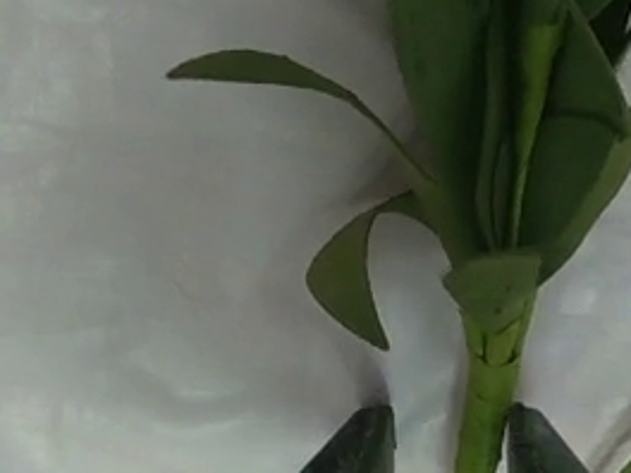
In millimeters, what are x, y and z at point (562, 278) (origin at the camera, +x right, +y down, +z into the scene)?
(37, 6, 135)

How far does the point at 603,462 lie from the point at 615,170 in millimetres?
63

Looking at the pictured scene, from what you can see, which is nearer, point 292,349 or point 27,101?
point 27,101

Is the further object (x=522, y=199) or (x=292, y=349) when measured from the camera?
(x=292, y=349)

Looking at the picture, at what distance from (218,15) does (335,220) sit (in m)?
0.031

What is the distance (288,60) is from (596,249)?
0.052 metres

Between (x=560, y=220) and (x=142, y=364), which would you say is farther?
(x=142, y=364)

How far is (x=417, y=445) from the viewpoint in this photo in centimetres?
14.9

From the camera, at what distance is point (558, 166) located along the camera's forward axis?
0.360 feet

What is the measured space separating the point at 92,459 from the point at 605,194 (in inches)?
3.37

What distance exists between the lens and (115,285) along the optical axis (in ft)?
0.426

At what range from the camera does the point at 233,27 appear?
0.113 metres

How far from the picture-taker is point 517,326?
0.420 feet

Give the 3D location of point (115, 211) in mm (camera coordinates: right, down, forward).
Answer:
(-25, -3, 124)

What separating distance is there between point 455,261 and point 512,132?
1.9cm

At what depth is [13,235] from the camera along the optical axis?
4.92 inches

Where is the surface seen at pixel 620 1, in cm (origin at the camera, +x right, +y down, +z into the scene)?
(3.6, -2.8, 10.9)

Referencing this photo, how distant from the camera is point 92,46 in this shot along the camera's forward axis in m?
0.114

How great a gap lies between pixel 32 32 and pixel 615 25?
0.068 m

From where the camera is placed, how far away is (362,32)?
114mm

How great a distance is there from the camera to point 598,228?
131mm
